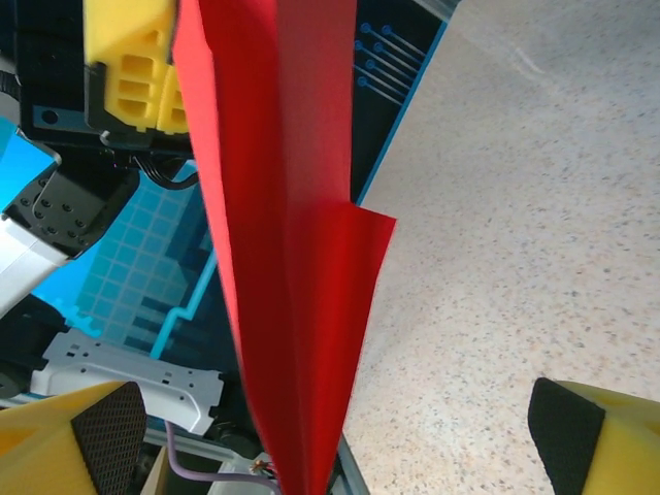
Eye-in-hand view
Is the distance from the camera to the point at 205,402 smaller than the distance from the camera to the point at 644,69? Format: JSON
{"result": false}

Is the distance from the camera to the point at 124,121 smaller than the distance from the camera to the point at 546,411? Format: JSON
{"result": false}

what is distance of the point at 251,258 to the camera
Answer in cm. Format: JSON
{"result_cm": 9.2}

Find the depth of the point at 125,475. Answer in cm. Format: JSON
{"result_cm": 8.6}

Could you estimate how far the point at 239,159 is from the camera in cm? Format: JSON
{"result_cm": 8.7}

